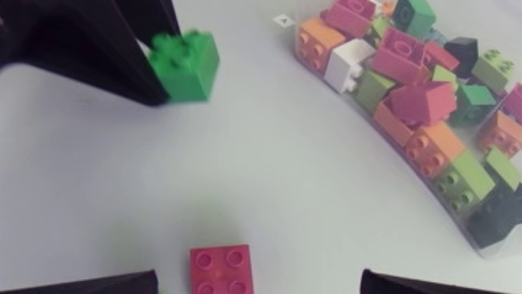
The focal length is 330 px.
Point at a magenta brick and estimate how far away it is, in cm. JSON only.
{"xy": [220, 264], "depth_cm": 16.9}
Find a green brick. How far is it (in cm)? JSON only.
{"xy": [183, 56], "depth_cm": 13.7}
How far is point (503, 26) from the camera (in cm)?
9.6
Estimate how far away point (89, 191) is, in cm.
20.1
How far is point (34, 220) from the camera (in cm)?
19.0
